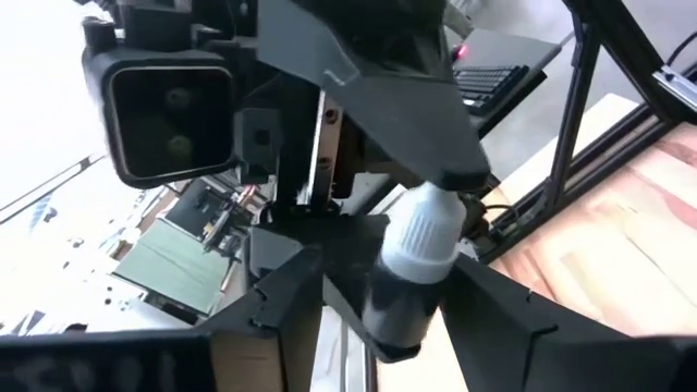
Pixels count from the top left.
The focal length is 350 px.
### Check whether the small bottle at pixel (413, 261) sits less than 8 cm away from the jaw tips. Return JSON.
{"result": true}

